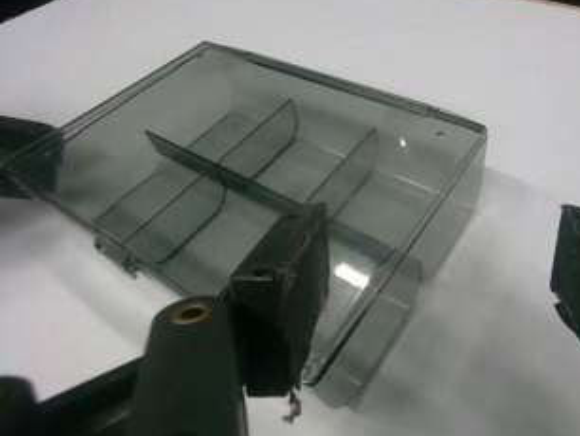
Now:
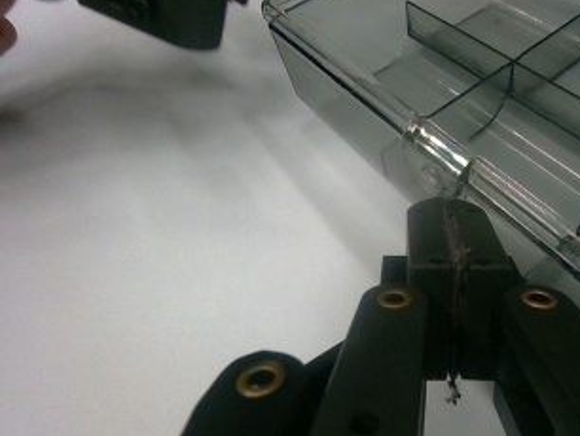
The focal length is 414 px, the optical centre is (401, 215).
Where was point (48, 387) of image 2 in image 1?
out of view
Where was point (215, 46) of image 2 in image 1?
moved
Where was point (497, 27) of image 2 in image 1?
[234, 129]
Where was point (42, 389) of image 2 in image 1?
out of view
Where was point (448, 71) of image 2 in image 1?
[193, 172]
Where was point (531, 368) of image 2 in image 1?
on the gripper
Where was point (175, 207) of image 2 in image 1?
out of view
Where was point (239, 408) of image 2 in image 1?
on the gripper
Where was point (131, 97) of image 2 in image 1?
out of view
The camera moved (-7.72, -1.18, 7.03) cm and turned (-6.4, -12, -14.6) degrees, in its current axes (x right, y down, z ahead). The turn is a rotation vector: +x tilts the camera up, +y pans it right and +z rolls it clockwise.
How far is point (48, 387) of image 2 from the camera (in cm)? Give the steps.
Match in image 1: out of view, so can't triangulate
Depth: about 12.7 cm
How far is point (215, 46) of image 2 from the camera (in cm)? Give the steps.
Match in image 1: it moved, so can't triangulate
Depth: about 13.4 cm
